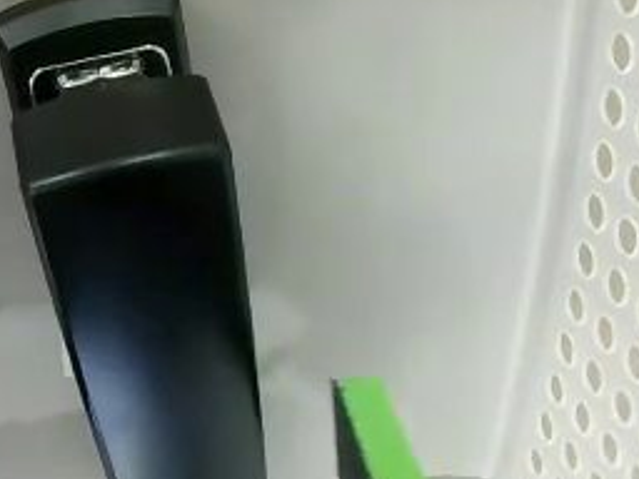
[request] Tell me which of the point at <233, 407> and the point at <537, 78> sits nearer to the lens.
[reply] point at <233, 407>
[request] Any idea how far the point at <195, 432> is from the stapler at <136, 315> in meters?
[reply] 0.030
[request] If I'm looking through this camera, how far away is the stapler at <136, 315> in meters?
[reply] 0.123
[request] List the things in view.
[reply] A black stapler, a white basket with holes in its side, and a green and black gripper finger are in view.
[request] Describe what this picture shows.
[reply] A black stapler lies in a white basket with a perforated side, and a green-tipped gripper finger reaches in from the bottom edge.
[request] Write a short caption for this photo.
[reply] Black stapler in a white basket
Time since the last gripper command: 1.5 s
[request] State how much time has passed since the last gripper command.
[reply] 1.5 seconds have passed since the last gripper command.
